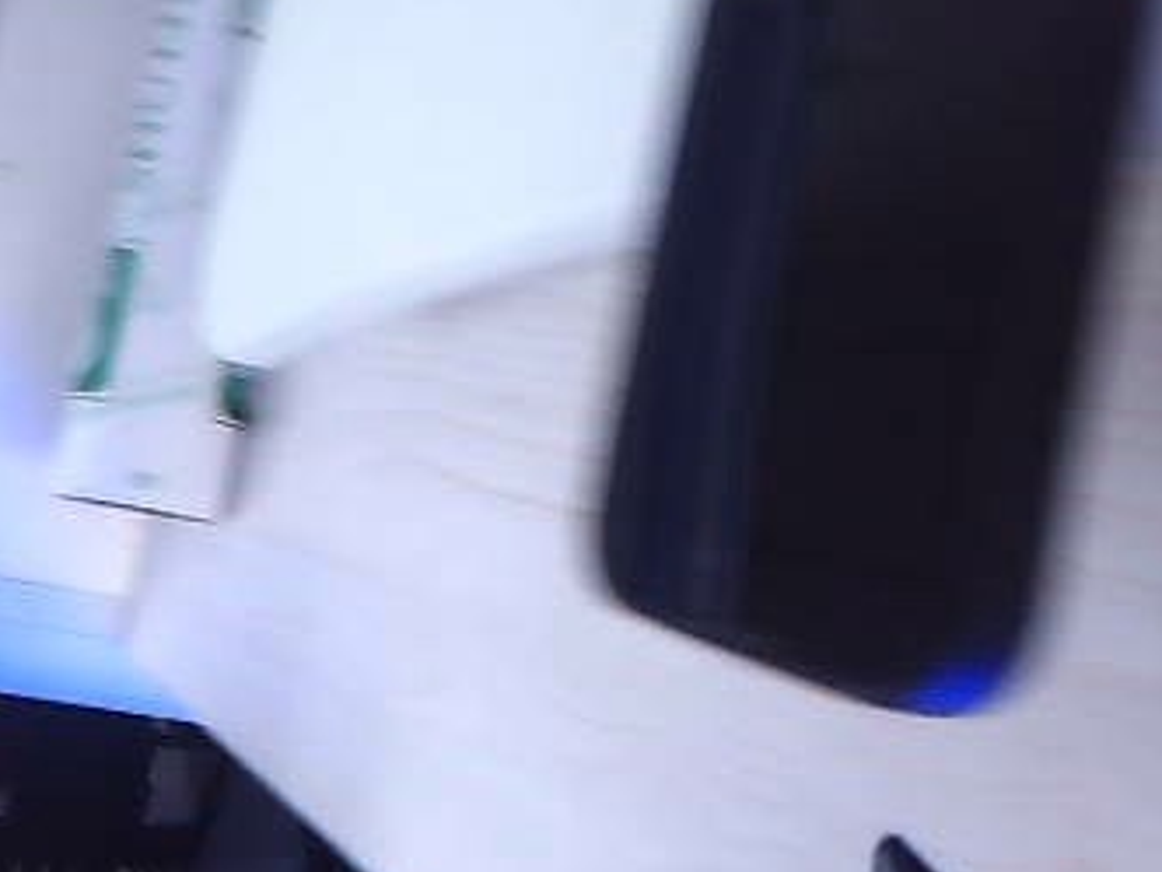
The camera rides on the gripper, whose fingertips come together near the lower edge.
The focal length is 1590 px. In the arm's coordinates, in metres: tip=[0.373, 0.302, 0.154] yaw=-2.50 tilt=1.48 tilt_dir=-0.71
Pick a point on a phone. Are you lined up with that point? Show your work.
Phone: pixel (911, 103)
Spot straight below the gripper: right of the picture
Offset right in the picture ~ 0.002 m
Offset up in the picture ~ 0.102 m
Picture right, in the arm's axes = (cos(yaw), sin(yaw)) = (cos(-2.50), sin(-2.50)) = (-0.801, -0.598)
Picture up, in the arm's axes = (-sin(yaw), cos(yaw)) = (0.598, -0.801)
Move = offset right * picture right + offset up * picture up = 0.002 * (-0.801, -0.598) + 0.102 * (0.598, -0.801) = (0.059, -0.083) m
Target = tip + move = (0.373, 0.302) + (0.059, -0.083) = (0.432, 0.219) m
Distance to move = sqrt(0.059**2 + (-0.083)**2) = 0.102 m
Lined up (within 0.02 m)? 0.102 >= 0.02, so no
